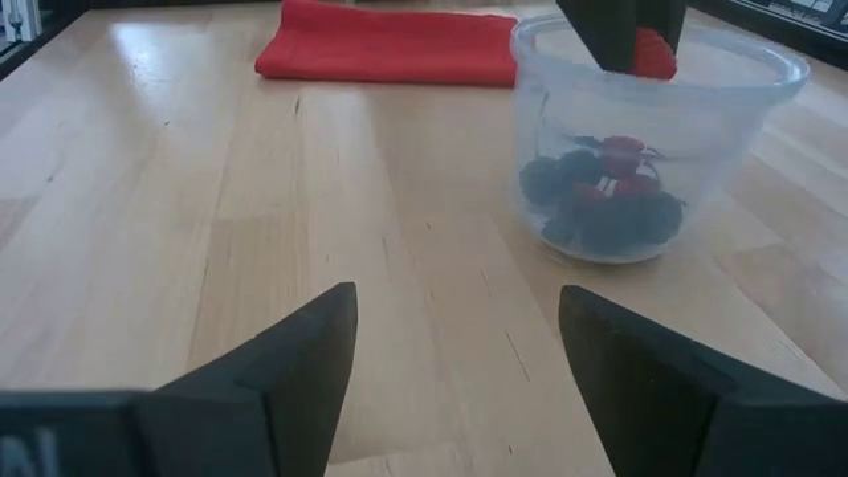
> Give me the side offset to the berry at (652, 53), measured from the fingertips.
right 9.1 centimeters
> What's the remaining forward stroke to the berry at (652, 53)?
roughly 11.2 centimeters
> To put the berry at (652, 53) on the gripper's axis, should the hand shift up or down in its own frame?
up
